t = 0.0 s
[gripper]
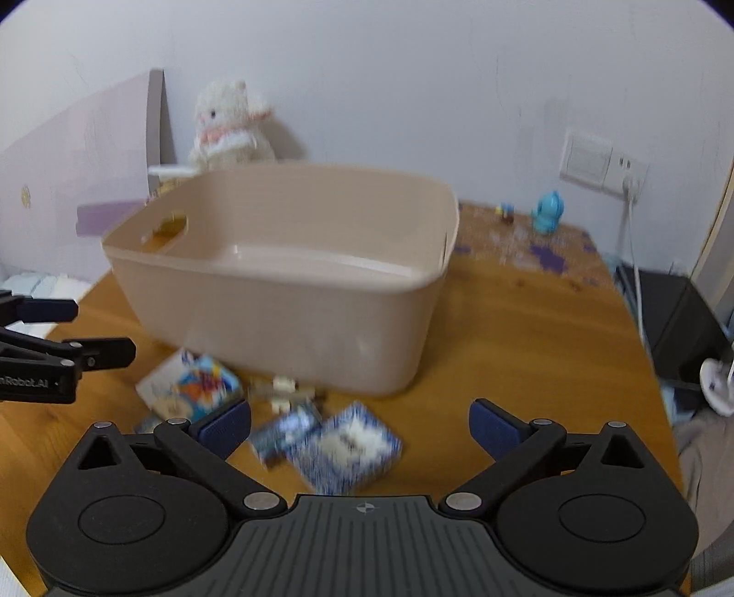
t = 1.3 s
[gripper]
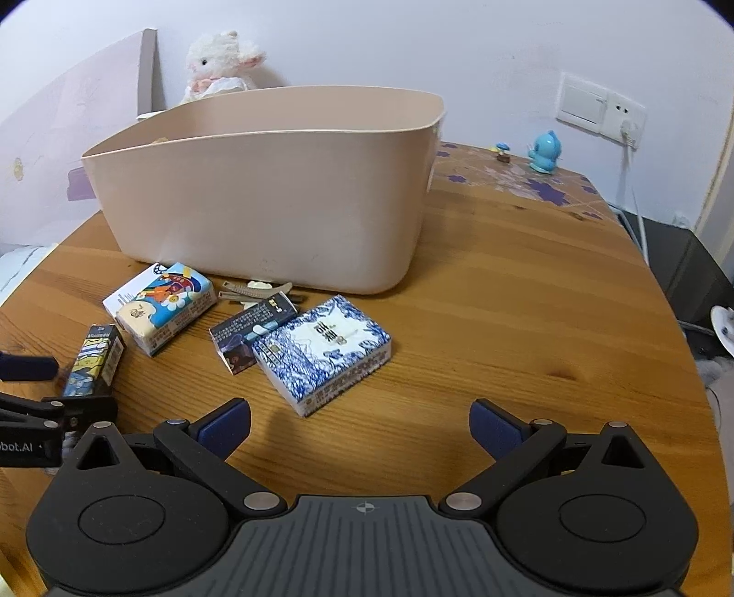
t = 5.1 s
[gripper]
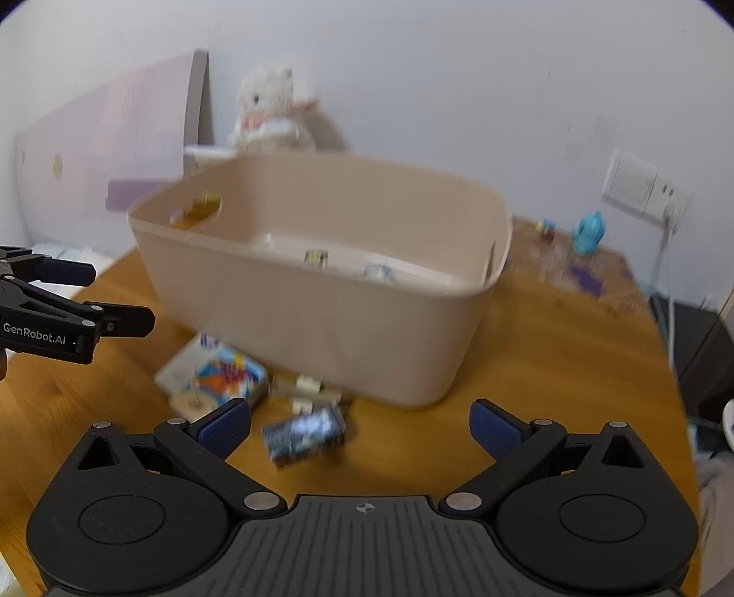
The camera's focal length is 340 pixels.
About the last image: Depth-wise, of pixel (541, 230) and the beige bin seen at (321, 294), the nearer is the beige bin seen at (321, 294).
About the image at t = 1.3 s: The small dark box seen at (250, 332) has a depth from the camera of 18.6 centimetres.
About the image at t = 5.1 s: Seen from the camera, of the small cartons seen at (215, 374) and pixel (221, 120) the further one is pixel (221, 120).
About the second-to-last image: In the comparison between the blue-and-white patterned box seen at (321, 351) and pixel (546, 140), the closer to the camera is the blue-and-white patterned box seen at (321, 351).
